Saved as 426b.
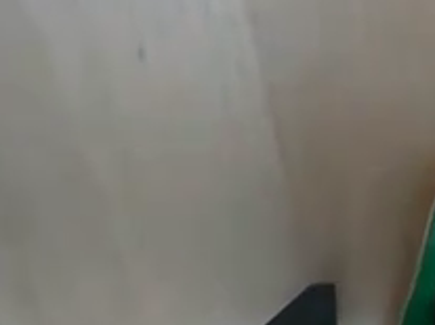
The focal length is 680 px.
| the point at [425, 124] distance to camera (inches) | 3.7 |
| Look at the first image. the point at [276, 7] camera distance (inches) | 3.7 |
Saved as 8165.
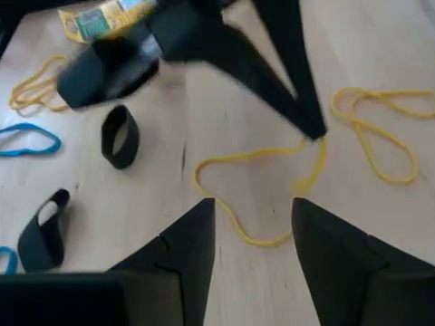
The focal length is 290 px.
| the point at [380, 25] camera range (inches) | 10.8 |
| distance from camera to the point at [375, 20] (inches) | 11.0 |
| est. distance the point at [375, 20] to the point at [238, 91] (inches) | 6.1 |
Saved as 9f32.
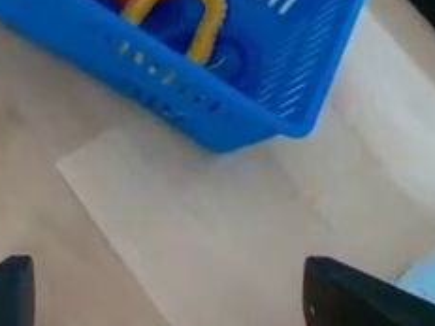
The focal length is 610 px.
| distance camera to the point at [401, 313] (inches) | 3.4 |
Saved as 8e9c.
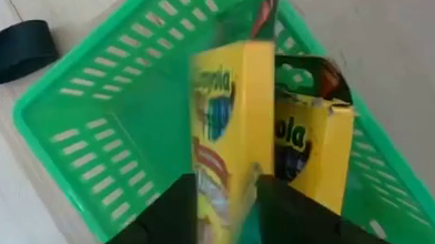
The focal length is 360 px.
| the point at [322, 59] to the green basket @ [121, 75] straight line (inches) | 3.8 |
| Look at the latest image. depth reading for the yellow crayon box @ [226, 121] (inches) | 4.4 |
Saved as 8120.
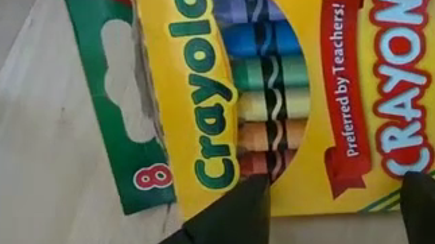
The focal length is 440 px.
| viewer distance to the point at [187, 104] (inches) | 3.9 |
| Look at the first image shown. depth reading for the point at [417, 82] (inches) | 3.6 |
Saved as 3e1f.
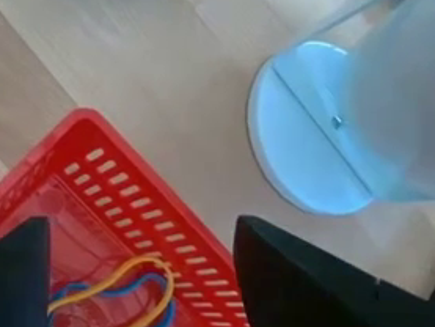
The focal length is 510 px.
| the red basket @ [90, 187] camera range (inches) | 8.9 |
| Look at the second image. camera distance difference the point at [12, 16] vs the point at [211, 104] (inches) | 5.9 |
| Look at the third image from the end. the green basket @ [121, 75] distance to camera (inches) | 6.8 |
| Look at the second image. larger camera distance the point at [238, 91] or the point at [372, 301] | point at [238, 91] |
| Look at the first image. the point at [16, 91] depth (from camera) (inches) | 4.2 |
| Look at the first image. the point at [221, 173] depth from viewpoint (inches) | 4.0 |
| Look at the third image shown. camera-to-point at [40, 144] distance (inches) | 9.9 |
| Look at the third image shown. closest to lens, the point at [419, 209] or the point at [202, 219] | point at [202, 219] |
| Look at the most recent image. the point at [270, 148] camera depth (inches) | 11.7 |
